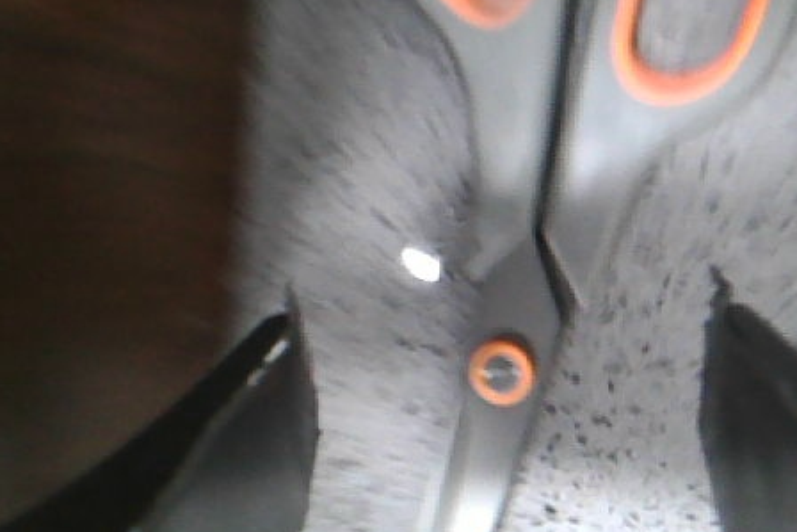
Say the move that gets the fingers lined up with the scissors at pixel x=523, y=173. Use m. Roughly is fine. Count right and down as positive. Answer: (+0.00, -0.01)
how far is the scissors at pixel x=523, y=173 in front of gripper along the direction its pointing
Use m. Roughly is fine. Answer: 0.05
